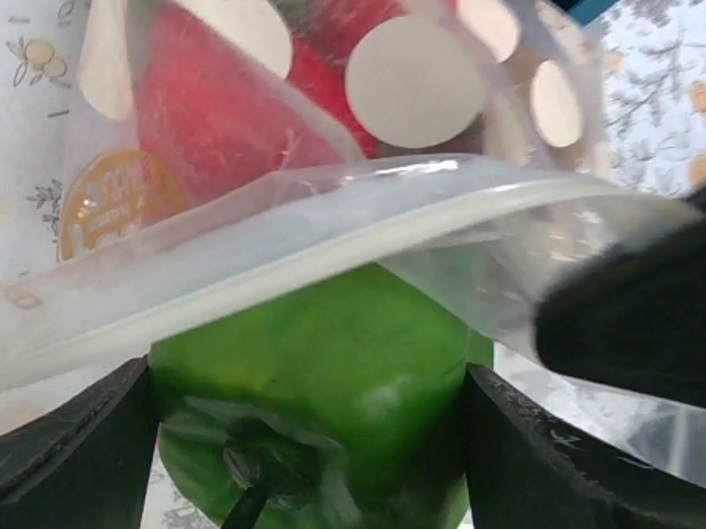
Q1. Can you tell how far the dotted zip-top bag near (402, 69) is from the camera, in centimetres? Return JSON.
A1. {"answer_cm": 14.6}

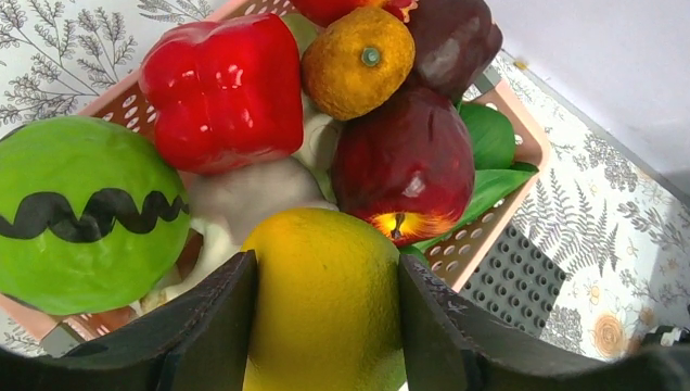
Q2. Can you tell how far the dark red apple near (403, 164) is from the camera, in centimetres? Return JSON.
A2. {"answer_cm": 21.3}

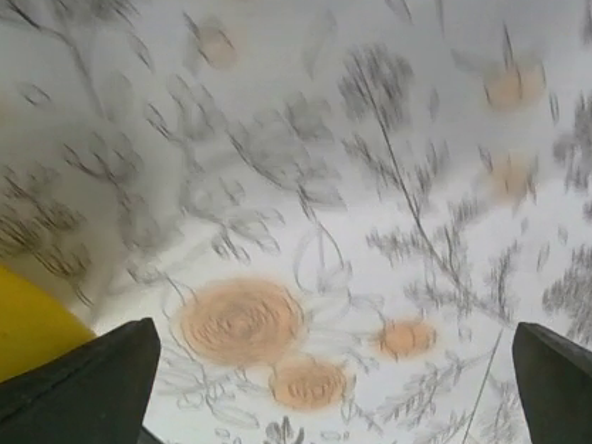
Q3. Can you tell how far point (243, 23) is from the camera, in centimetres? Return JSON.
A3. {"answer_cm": 13.5}

